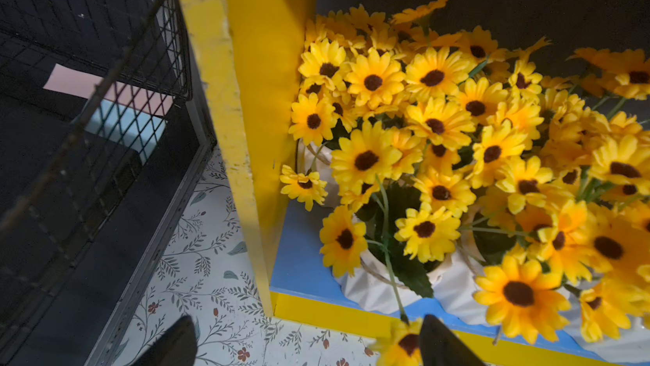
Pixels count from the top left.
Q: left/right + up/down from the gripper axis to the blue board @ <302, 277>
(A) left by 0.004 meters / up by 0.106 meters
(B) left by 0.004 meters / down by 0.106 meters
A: B
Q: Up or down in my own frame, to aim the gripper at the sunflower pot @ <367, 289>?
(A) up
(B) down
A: B
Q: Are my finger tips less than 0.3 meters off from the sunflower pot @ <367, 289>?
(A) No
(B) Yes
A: B
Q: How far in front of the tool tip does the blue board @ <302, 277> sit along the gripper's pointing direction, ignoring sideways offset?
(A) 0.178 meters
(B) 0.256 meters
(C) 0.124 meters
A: C
